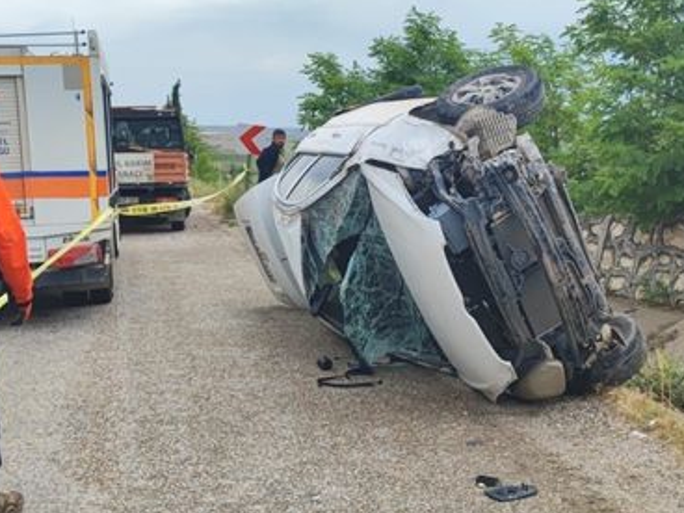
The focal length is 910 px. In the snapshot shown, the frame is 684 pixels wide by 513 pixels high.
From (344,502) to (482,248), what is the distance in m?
1.70

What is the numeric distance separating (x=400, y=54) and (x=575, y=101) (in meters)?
4.83

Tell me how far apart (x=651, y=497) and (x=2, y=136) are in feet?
22.8

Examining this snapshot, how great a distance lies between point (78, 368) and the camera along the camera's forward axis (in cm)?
690

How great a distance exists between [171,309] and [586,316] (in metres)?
5.15

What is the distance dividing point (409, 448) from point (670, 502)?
138 centimetres

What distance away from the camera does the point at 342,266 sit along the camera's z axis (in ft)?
20.8

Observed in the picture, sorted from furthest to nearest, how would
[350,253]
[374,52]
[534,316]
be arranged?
[374,52] → [350,253] → [534,316]

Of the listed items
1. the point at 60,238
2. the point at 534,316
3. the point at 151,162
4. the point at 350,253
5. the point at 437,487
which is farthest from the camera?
the point at 151,162

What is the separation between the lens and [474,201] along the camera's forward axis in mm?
5232

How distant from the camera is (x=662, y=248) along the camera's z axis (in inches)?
399

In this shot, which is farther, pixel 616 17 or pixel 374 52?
pixel 374 52

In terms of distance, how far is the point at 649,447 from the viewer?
484 centimetres

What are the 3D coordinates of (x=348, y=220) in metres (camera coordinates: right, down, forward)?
(0.04, -0.24, 5.90)

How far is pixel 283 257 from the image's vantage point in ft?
24.7

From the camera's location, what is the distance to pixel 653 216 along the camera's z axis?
9891 millimetres

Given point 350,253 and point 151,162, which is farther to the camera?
point 151,162

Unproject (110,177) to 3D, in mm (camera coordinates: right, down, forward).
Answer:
(-2692, -919, 10551)

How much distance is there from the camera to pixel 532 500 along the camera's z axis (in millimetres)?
4157

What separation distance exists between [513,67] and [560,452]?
2.95 meters

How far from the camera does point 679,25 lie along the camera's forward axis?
30.7ft

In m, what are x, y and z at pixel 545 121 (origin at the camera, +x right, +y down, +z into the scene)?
(2.94, -1.95, 13.07)

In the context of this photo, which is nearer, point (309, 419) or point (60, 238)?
point (309, 419)
